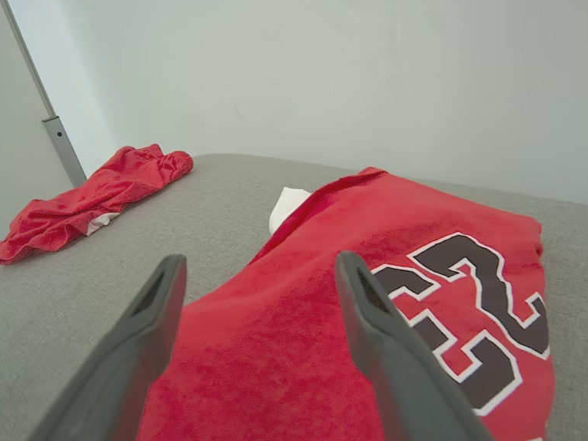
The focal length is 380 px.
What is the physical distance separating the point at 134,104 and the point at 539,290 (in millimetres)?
966

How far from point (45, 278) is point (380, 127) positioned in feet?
1.592

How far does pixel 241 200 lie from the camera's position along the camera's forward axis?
408 mm

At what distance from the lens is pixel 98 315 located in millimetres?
286

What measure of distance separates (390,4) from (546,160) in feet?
0.911

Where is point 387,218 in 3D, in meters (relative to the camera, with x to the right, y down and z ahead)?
(0.060, -0.001, 0.246)

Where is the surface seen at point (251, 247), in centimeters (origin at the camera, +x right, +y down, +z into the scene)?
(-3.6, 2.3, 32.1)

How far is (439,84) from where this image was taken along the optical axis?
0.520m

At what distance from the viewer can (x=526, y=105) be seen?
0.472 meters

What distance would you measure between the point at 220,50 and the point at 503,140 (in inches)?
19.59

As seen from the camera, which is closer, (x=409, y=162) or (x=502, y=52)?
(x=502, y=52)

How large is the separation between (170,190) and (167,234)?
0.120 metres

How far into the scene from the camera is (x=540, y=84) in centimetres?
45.5

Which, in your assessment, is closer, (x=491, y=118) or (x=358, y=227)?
(x=358, y=227)

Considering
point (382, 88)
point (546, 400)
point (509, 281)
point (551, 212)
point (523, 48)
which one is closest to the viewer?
point (546, 400)

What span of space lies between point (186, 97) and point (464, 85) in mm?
554

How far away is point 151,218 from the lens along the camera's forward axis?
41.3 centimetres

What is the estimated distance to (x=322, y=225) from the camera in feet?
0.833

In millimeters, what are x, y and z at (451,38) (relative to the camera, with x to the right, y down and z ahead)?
(193, -222, 490)

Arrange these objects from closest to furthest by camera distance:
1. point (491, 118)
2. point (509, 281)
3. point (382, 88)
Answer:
1. point (509, 281)
2. point (491, 118)
3. point (382, 88)

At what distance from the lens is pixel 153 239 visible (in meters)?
0.369

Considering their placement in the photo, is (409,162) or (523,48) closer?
(523,48)

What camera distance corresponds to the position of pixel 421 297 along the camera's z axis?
0.672 ft
